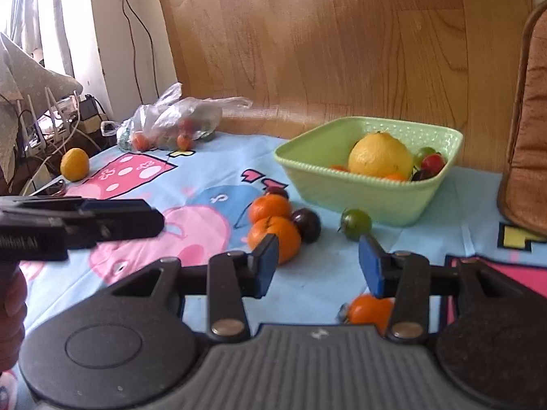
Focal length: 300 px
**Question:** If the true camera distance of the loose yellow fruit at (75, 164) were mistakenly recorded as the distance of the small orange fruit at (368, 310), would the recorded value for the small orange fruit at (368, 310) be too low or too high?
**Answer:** too high

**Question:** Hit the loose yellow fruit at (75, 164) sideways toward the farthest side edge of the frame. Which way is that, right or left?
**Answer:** right

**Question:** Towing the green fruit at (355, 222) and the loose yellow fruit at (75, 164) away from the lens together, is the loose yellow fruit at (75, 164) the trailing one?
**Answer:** no

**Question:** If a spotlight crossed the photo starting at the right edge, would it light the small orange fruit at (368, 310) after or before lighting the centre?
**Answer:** before

